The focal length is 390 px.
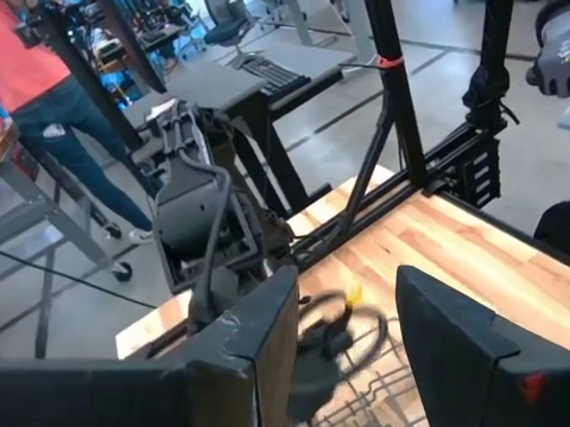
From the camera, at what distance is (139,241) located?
9.242 ft

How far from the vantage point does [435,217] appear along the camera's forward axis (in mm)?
792

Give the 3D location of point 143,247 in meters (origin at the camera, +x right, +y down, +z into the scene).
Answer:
(-0.978, 0.237, 2.758)

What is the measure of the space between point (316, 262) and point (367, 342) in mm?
233

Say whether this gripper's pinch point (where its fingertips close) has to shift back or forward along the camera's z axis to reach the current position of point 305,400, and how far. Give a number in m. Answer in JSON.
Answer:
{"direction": "forward", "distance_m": 0.210}

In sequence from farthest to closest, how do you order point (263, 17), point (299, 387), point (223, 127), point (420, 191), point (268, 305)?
1. point (263, 17)
2. point (420, 191)
3. point (223, 127)
4. point (299, 387)
5. point (268, 305)

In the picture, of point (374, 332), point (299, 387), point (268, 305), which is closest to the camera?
point (268, 305)

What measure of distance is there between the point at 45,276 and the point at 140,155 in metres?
2.413

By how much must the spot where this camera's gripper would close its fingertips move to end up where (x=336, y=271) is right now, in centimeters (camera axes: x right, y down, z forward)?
(8.9, 10.0, 68.7)

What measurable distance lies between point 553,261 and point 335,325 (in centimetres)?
44.9

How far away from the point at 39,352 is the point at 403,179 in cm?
240.5

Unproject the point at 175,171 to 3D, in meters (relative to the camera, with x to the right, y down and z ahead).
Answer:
(-0.107, -0.041, 0.390)

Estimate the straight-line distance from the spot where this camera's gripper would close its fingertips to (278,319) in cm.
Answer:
4.1

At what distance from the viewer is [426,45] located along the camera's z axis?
3.470 metres

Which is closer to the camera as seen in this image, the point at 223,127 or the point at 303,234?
the point at 223,127

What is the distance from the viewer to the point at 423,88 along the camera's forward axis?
9.521ft

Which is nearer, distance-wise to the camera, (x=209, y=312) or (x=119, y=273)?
(x=209, y=312)

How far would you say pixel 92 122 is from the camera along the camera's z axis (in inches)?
87.91

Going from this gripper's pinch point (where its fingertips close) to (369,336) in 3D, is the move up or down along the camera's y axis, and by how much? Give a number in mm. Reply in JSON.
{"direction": "down", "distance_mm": 192}

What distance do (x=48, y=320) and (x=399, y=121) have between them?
2.648 m

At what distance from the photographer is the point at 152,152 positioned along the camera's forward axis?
1.132 metres

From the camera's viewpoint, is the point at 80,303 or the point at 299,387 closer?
the point at 299,387

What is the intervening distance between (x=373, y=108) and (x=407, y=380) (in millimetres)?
2682

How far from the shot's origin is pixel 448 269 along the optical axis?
684mm

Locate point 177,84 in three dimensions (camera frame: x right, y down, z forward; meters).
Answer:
(-0.413, -0.500, 1.536)

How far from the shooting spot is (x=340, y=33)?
4373mm

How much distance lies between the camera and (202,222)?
32.6 cm
